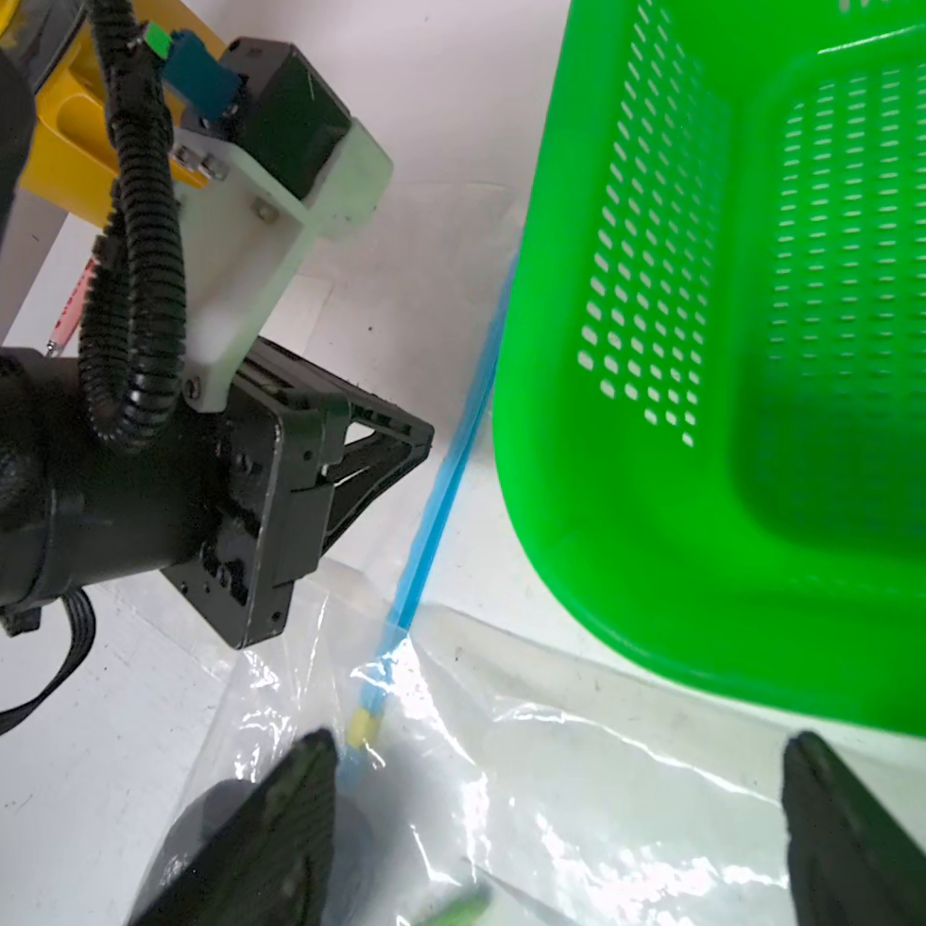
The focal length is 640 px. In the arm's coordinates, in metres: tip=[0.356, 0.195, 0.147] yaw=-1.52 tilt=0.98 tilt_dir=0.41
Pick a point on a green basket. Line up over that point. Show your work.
Green basket: pixel (900, 493)
Going straight down, the gripper lands at: (755, 741)
Error right in the picture ≈ 0.054 m
Error up in the picture ≈ 0.067 m
Picture right, in the arm's axes = (cos(yaw), sin(yaw)) = (cos(-1.52), sin(-1.52)) = (0.051, -0.999)
Picture up, in the arm's axes = (-sin(yaw), cos(yaw)) = (0.999, 0.051)
Move = error right · picture right + error up · picture up = 0.054 · (0.051, -0.999) + 0.067 · (0.999, 0.051) = (0.070, -0.051) m
Goal = tip + move = (0.356, 0.195) + (0.070, -0.051) = (0.426, 0.144) m
Distance to move = √(0.070² + (-0.051)²) = 0.087 m
Lined up before moving (within 0.02 m)? 0.087 ≥ 0.02, so no
